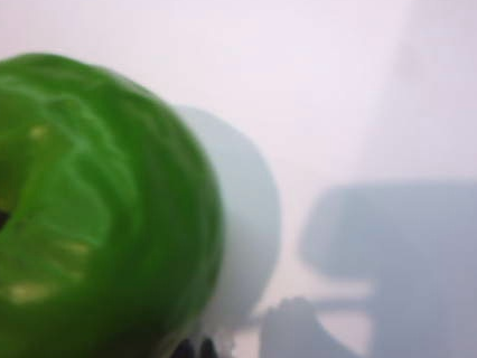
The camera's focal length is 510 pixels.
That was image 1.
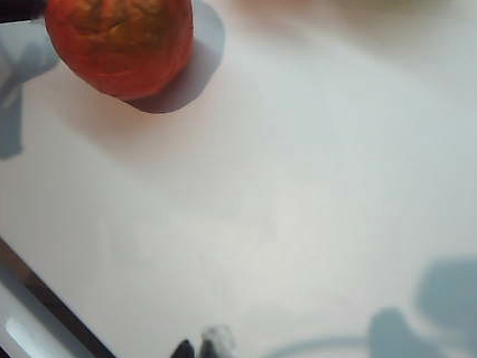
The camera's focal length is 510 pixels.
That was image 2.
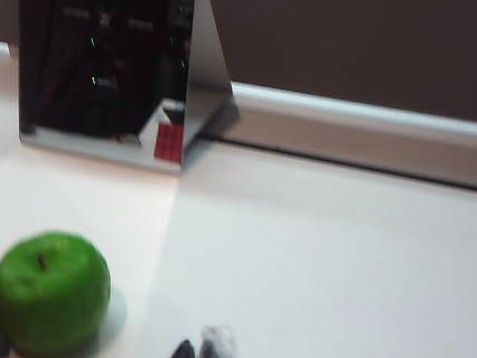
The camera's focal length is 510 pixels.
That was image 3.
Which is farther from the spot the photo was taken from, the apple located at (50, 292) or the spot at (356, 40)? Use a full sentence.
From the camera's viewpoint, the farther of the apple located at (50, 292) and the spot at (356, 40) is the spot at (356, 40).

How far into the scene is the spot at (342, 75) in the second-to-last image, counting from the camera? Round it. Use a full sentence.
The spot at (342, 75) in the second-to-last image is at a depth of 10 inches.

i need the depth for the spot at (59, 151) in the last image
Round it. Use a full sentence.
From the lens, the spot at (59, 151) in the last image is about 23 inches away.

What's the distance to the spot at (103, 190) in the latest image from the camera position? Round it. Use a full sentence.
Seen from the camera, the spot at (103, 190) in the latest image lies at a depth of 21 inches.

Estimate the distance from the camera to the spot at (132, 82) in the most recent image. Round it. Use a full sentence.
The camera is separated from the spot at (132, 82) in the most recent image by 22 inches.

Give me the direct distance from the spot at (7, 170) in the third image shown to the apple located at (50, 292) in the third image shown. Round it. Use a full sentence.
The Euclidean distance from the spot at (7, 170) in the third image shown to the apple located at (50, 292) in the third image shown measures 10 inches.

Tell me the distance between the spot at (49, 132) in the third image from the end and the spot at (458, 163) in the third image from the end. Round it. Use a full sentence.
The actual distance between the spot at (49, 132) in the third image from the end and the spot at (458, 163) in the third image from the end is close to 4 inches.

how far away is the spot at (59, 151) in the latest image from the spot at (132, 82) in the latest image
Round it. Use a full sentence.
The distance separating the spot at (132, 82) in the latest image and the spot at (59, 151) in the latest image is roughly 5 inches.

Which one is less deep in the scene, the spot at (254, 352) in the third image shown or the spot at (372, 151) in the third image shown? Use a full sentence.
Checking the spot at (254, 352) in the third image shown against the spot at (372, 151) in the third image shown, the one with less depth is the spot at (254, 352) in the third image shown.

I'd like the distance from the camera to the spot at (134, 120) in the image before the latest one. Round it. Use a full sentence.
The depth of the spot at (134, 120) in the image before the latest one is 12 inches.

